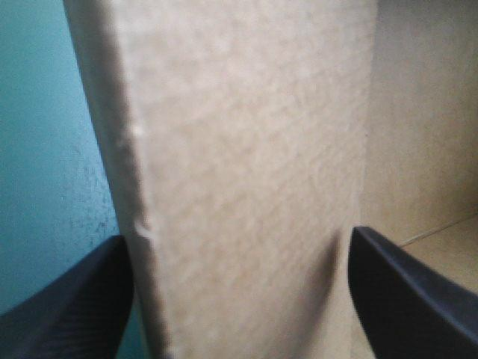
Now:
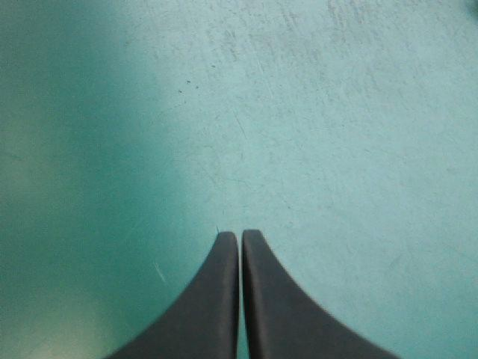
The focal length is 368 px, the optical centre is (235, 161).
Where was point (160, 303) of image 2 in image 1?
out of view
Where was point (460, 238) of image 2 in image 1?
out of view
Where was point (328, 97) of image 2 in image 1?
out of view
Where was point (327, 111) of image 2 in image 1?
out of view
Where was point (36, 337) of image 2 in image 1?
out of view
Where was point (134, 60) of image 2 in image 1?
out of view
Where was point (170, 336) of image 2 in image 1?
on the gripper
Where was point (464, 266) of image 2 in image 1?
out of view
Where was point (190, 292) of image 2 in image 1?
on the gripper
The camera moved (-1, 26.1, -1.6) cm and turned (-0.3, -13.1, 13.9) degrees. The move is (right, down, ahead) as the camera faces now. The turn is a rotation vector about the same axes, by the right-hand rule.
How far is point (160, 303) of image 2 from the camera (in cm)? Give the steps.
In image 1: out of view, so can't triangulate
Depth by eye ≈ 28.0 cm
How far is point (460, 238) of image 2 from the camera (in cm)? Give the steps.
In image 1: out of view, so can't triangulate
Depth by eye ≈ 30.3 cm
